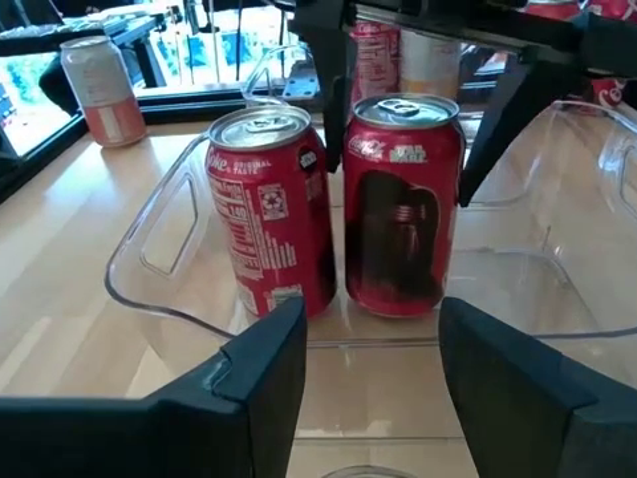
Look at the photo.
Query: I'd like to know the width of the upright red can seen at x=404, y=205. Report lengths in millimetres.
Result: 57 millimetres
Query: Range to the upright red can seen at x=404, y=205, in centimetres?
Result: 22 centimetres
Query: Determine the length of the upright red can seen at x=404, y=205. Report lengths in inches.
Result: 5 inches
